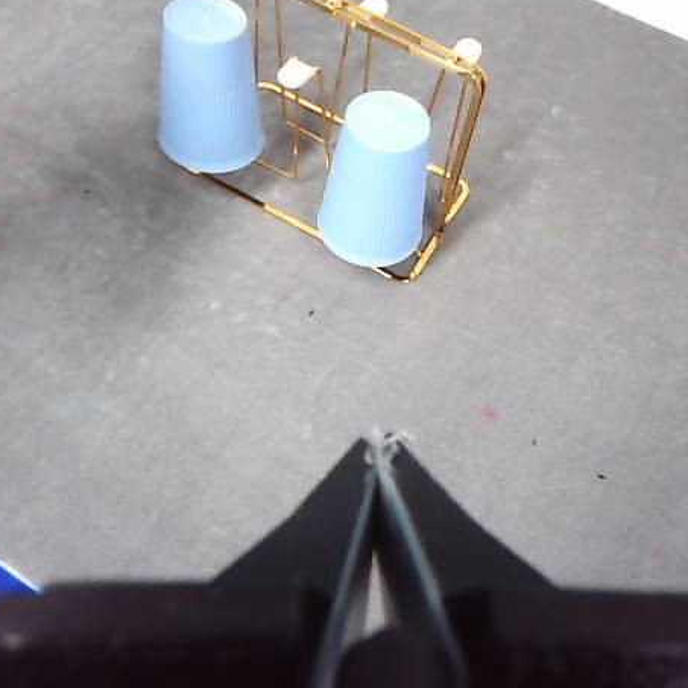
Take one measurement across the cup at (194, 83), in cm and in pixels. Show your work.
True size ≈ 6.5 cm
Edge pixels: (161, 83), (255, 83)
Size in the image = 255 − 161 = 94 px
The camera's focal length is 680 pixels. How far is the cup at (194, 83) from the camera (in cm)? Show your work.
Depth = focal length × true size ÷ size in the image = 680 × 6.5 ÷ 94 = 47.0 cm
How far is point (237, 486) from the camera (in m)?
0.460
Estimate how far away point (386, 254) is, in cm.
50.5
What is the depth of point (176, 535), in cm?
44.0
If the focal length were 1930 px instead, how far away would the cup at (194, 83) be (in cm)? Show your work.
Depth = focal length × true size ÷ size in the image = 1930 × 6.5 ÷ 94 = 133.5 cm
